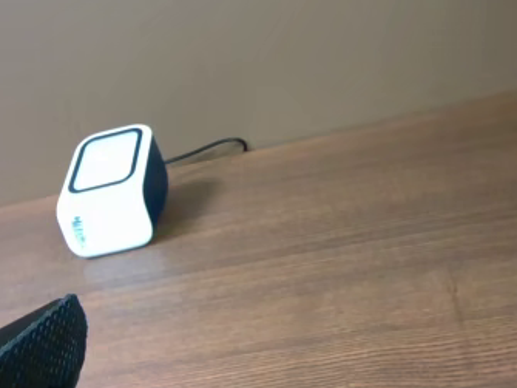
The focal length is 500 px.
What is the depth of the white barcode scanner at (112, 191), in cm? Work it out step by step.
Physical size ≈ 11.2 cm
Edge pixels: (57, 205), (168, 177)
Apparent size = sqrt((168 - 57)^2 + (205 - 177)^2) = 114 px
Distance = focal length * physical size / apparent size = 500 * 11.2 / 114 = 49.1 cm
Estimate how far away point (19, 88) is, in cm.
60.3
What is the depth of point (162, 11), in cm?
56.7
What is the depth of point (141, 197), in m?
0.480
